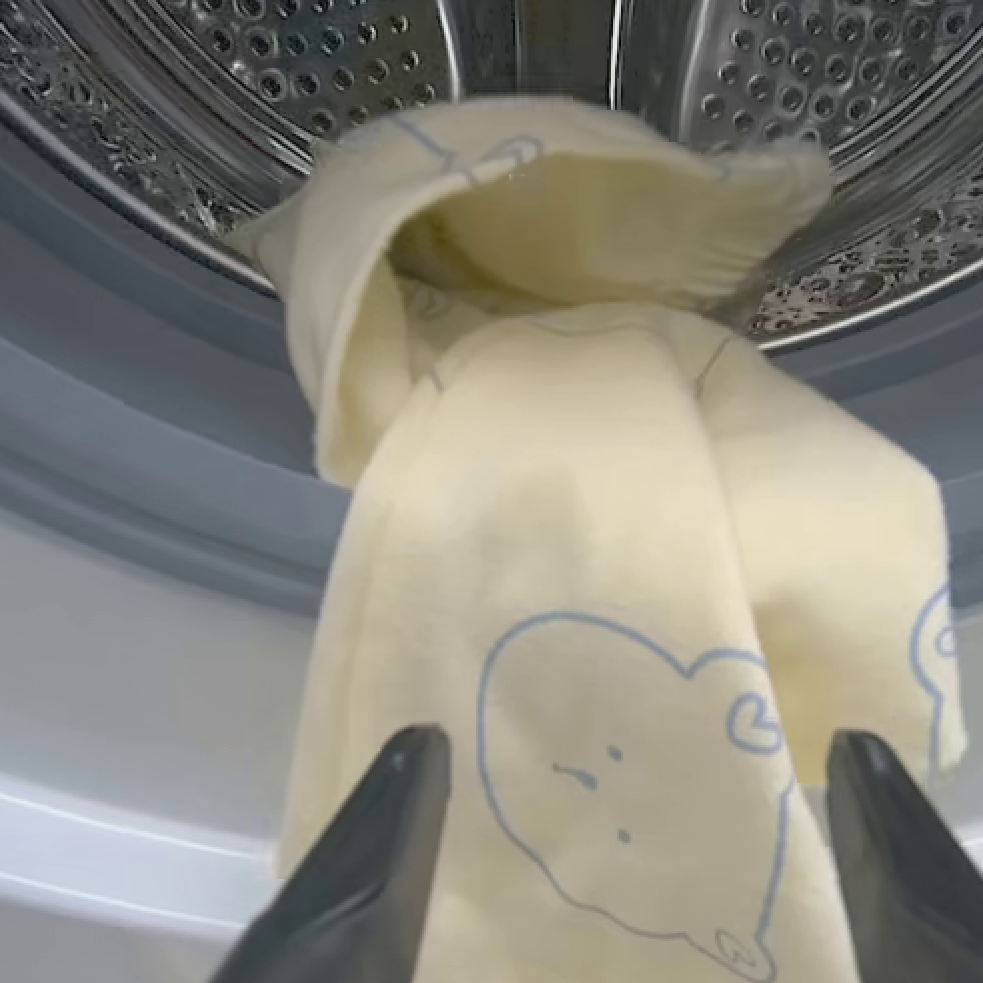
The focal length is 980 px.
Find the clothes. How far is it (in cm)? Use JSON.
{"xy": [597, 719], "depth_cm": 16.0}
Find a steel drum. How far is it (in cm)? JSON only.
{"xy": [957, 39], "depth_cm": 42.9}
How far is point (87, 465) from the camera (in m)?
0.15
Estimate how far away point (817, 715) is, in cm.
16.2
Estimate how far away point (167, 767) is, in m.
0.20
